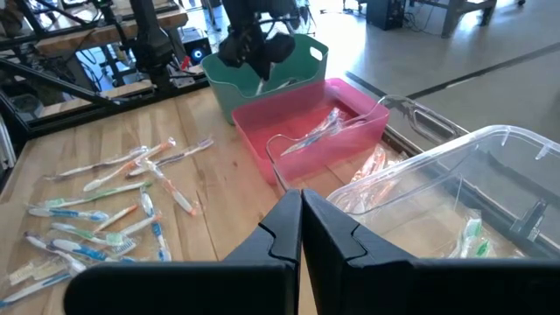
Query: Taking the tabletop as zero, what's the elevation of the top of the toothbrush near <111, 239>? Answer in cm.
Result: 1.9
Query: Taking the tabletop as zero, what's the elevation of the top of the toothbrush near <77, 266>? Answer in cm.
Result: 2.4
